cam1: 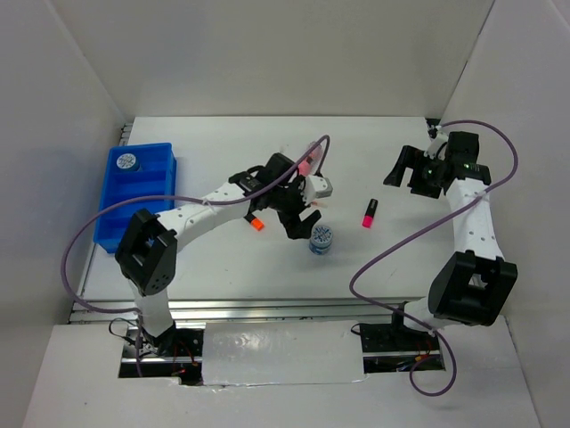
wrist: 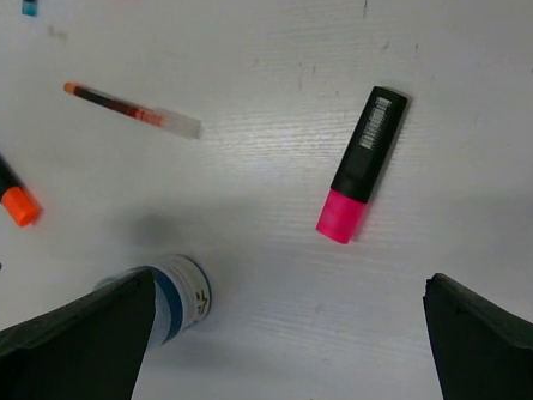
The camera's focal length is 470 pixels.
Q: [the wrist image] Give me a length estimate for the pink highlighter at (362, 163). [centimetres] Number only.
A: 10.4
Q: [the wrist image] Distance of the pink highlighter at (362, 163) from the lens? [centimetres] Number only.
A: 30.7
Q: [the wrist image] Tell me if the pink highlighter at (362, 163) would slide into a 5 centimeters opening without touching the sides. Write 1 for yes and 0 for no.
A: 1
